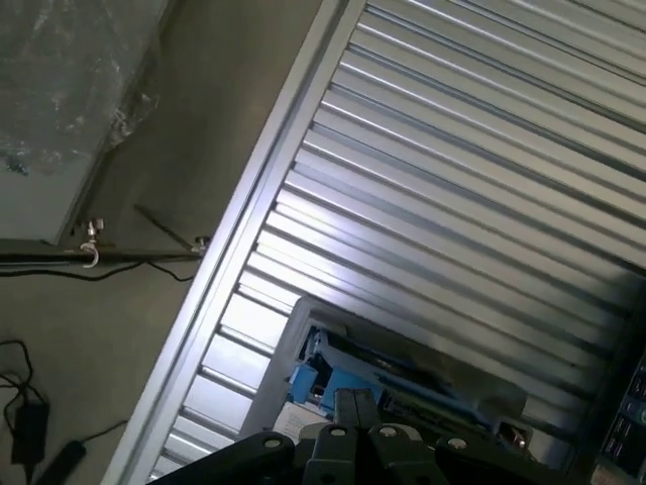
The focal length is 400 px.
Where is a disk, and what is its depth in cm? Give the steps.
Position in the image: (312, 377)
Edge pixels: (293, 402), (308, 366)
Span in pixels = √((308 − 293)² + (402 − 366)²) = 39 px
Real span ≈ 1.8 cm
Distance = focal length × real span / span in pixels = 400 × 1.8 / 39 = 18.5 cm
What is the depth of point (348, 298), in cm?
34.9
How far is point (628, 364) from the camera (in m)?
0.326
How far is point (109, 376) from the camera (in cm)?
119.1
